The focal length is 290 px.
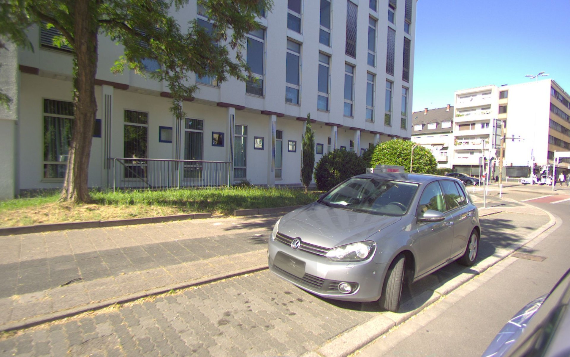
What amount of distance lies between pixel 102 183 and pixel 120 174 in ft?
4.69

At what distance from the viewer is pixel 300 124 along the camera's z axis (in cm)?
1733

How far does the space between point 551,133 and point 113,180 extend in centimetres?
6883

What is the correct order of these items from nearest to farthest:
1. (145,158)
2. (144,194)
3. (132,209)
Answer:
1. (132,209)
2. (144,194)
3. (145,158)

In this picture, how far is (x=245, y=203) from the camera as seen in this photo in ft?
28.4

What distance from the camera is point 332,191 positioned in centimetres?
474

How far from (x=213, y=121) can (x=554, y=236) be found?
12509 millimetres

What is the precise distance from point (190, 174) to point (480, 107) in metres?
65.5

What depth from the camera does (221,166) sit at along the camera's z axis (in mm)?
14058

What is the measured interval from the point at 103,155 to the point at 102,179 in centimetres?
78

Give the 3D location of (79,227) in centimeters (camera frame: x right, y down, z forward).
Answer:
(-393, 97, 573)

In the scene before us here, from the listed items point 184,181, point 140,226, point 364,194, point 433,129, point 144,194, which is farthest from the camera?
point 433,129

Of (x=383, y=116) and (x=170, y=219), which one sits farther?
(x=383, y=116)

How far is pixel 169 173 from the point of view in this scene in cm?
1243

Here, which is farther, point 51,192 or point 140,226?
point 51,192

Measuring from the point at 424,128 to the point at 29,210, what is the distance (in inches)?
2941

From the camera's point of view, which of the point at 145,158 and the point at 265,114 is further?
the point at 265,114

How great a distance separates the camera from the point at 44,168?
10086 mm

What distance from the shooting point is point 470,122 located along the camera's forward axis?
61.2 m

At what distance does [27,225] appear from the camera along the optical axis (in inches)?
204

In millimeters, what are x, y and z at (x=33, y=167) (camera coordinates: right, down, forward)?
(-8086, -228, 9608)

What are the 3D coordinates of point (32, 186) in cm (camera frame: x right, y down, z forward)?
(-810, 35, 962)

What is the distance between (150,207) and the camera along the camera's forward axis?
724 cm
